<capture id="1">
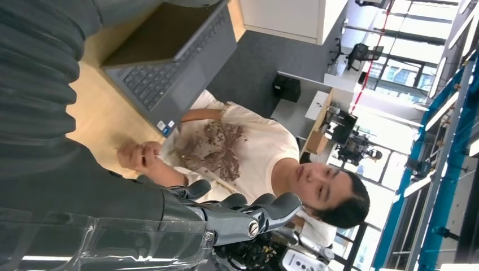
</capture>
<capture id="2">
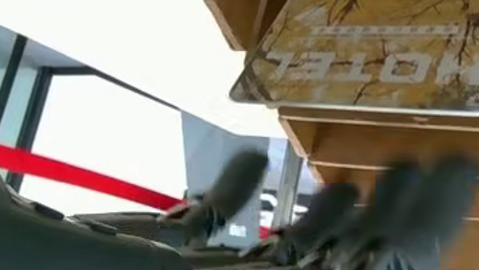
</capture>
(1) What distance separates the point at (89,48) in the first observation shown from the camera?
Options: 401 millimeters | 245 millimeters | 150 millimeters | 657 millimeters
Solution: 401 millimeters
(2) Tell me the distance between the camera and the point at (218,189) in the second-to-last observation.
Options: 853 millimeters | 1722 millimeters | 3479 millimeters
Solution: 853 millimeters
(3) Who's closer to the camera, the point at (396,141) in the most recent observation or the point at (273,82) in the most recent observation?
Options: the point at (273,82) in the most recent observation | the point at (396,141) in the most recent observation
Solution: the point at (273,82) in the most recent observation
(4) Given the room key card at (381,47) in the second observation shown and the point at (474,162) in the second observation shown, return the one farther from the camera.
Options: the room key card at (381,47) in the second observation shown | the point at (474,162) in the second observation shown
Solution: the point at (474,162) in the second observation shown
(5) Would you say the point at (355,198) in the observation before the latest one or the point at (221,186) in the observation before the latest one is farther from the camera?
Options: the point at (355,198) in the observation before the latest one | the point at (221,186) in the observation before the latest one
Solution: the point at (221,186) in the observation before the latest one
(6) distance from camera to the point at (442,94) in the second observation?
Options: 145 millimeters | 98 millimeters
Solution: 98 millimeters
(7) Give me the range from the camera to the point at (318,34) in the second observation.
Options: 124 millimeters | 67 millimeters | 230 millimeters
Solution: 124 millimeters
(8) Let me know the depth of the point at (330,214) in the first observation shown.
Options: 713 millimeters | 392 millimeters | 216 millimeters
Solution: 713 millimeters
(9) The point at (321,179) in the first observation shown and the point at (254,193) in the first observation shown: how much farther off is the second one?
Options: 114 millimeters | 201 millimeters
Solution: 114 millimeters
